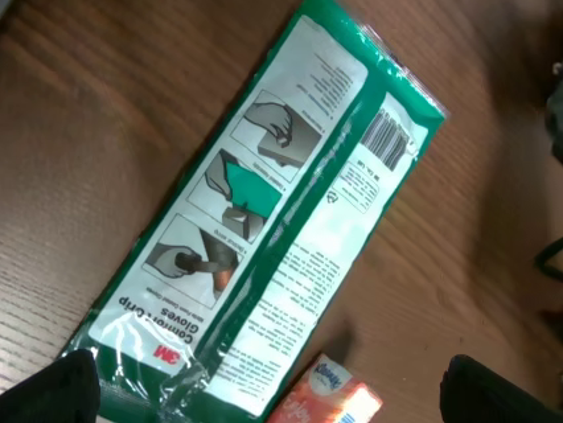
From the camera's view, which of left or right makes the statement 'the barcode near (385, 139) lies to the ___ of the green pack' untrue? left
Name the side of the green pack where the barcode isn't, left or right. left
